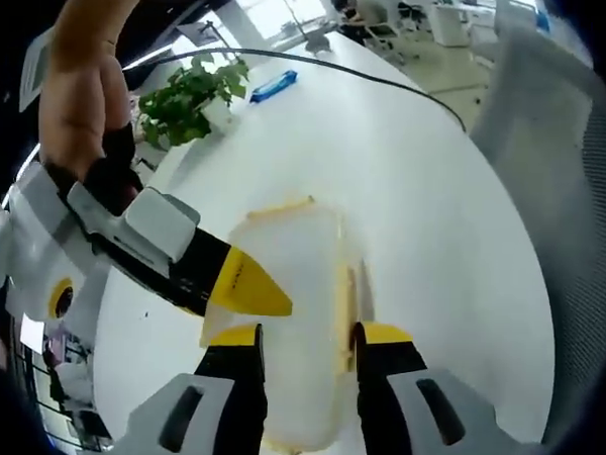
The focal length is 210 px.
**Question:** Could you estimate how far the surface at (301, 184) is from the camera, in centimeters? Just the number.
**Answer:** 29.0

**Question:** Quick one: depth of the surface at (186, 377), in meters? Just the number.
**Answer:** 0.050

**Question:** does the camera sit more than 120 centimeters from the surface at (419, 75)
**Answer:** yes

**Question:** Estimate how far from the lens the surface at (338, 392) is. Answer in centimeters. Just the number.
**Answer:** 13.8

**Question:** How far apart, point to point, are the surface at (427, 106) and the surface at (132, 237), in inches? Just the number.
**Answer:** 15.1

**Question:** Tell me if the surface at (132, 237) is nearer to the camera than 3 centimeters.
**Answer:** no

